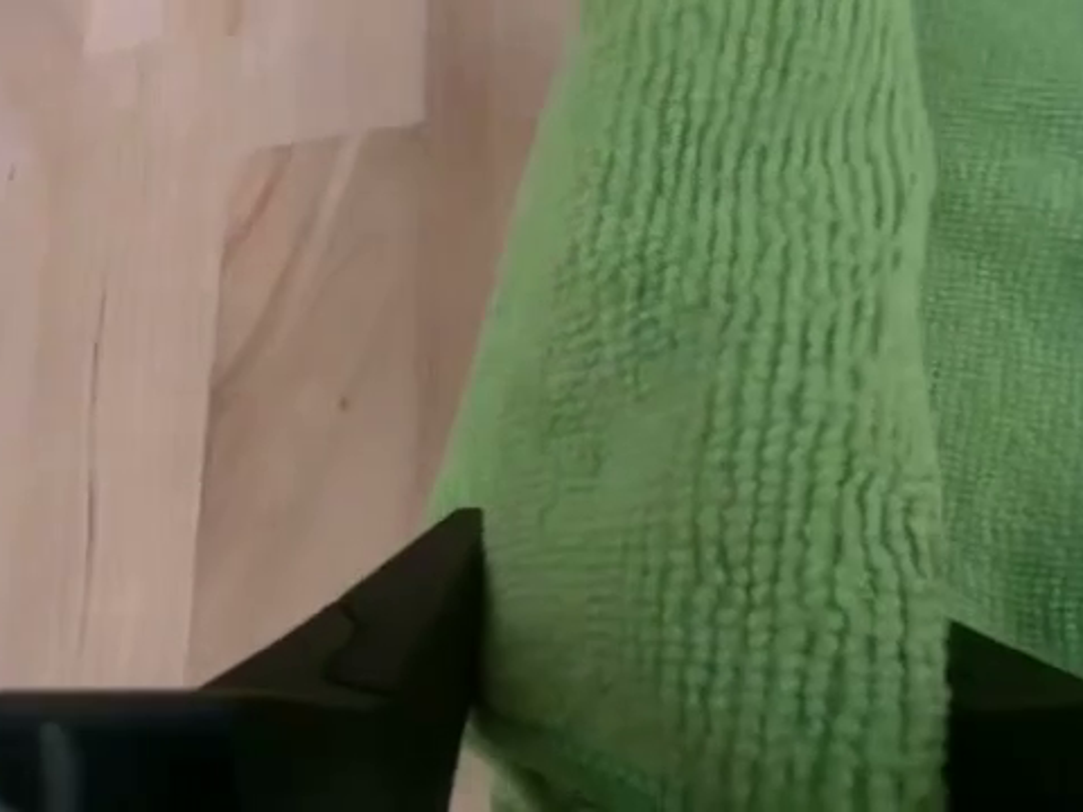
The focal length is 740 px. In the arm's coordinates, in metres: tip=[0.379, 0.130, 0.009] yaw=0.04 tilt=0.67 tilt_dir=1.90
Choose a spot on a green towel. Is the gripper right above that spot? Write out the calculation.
Green towel: pixel (727, 542)
Going straight down, the gripper lands at: (608, 535)
Error right in the picture: about 0.017 m
Error up in the picture: about -0.005 m
Picture right, in the arm's axes = (cos(yaw), sin(yaw)) = (cos(0.04), sin(0.04)) = (0.999, 0.040)
Picture up, in the arm's axes = (-sin(yaw), cos(yaw)) = (-0.040, 0.999)
Move = error right * picture right + error up * picture up = 0.017 * (0.999, 0.040) + (-0.005) * (-0.040, 0.999) = (0.017, -0.004) m
Target = tip + move = (0.379, 0.130) + (0.017, -0.004) = (0.396, 0.126) m
Length of the move = sqrt(0.017^2 + (-0.004)^2) = 0.017 m
Lined up (within 0.02 m)? 0.017 < 0.02, so yes
